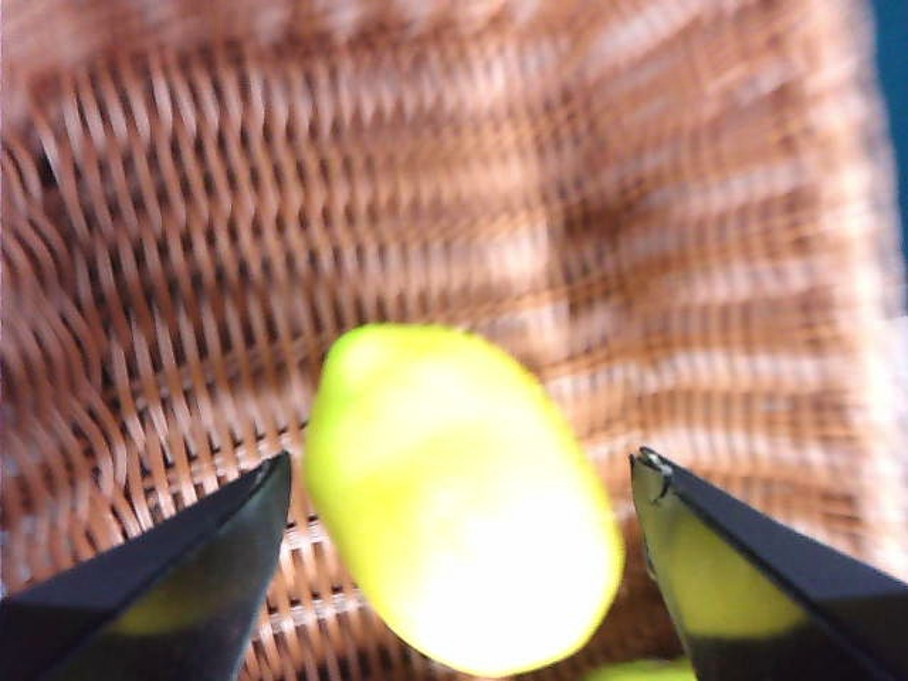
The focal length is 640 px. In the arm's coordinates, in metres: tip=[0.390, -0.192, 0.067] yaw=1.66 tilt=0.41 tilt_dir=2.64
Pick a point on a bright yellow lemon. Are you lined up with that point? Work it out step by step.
Bright yellow lemon: pixel (461, 497)
Where the gripper would land: (464, 471)
Gap right in the image ≈ -0.003 m
Gap up in the image ≈ -0.002 m
Image right, in the arm's axes = (cos(yaw), sin(yaw)) = (cos(1.66), sin(1.66)) = (-0.089, 0.996)
Image up, in the arm's axes = (-sin(yaw), cos(yaw)) = (-0.996, -0.089)
Move = gap right · image right + gap up · image up = -0.003 · (-0.089, 0.996) + (-0.002) · (-0.996, -0.089) = (0.002, -0.003) m
New position = tip + move = (0.390, -0.192) + (0.002, -0.003) = (0.392, -0.195) m
Length of the move = √(0.002² + (-0.003)²) = 0.004 m
Lined up (within 0.02 m)? 0.004 < 0.02, so yes
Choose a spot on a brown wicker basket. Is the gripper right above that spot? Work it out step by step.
Brown wicker basket: pixel (596, 229)
Where the gripper would land: (464, 471)
Gap right in the image ≈ 0.049 m
Gap up in the image ≈ 0.058 m
Image right, in the arm's axes = (cos(yaw), sin(yaw)) = (cos(1.66), sin(1.66)) = (-0.089, 0.996)
Image up, in the arm's axes = (-sin(yaw), cos(yaw)) = (-0.996, -0.089)
Move = gap right · image right + gap up · image up = 0.049 · (-0.089, 0.996) + 0.058 · (-0.996, -0.089) = (-0.062, 0.044) m
New position = tip + move = (0.390, -0.192) + (-0.062, 0.044) = (0.328, -0.148) m
Length of the move = √((-0.062)² + 0.044²) = 0.076 m
Lined up (within 0.02 m)? 0.076 ≥ 0.02, so no
